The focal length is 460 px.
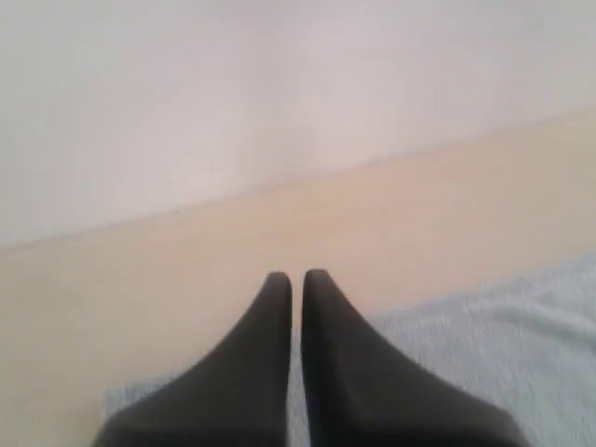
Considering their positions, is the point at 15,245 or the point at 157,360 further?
the point at 15,245

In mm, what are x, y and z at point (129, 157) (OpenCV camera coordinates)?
(-201, -55, 557)

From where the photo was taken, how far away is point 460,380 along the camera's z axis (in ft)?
1.286

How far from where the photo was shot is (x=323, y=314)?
0.091 m

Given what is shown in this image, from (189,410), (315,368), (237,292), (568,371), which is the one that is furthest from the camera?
(237,292)

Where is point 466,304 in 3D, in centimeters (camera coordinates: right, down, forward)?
(16.7, 10.0, 45.5)

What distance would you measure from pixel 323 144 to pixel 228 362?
0.561 metres

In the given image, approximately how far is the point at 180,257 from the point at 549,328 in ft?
1.286

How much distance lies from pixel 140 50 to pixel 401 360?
0.485 m

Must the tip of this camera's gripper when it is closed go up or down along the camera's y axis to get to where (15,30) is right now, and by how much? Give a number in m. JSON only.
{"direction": "up", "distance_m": 0.197}

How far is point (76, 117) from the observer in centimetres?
51.1

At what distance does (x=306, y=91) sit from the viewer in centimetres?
56.7

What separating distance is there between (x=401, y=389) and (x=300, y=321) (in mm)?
50

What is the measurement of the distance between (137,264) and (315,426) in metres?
0.488

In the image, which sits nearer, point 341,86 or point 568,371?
point 568,371

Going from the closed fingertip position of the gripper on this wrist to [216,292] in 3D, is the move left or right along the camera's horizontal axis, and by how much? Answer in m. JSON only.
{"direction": "left", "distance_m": 0.087}

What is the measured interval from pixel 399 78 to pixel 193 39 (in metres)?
0.263

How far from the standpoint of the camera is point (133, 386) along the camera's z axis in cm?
41.1

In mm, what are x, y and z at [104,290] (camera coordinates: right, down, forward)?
(-212, 96, 512)

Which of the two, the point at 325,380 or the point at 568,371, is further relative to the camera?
the point at 568,371

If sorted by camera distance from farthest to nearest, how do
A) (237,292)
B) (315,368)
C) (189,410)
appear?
(237,292) → (315,368) → (189,410)

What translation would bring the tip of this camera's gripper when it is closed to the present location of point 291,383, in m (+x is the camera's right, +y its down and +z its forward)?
(-0.005, 0.125, 0.281)

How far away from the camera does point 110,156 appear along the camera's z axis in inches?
21.64

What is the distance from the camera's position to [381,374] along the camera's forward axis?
69 mm

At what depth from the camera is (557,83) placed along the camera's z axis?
678mm

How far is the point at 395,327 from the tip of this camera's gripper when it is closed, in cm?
34.2

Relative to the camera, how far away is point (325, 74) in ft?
1.840
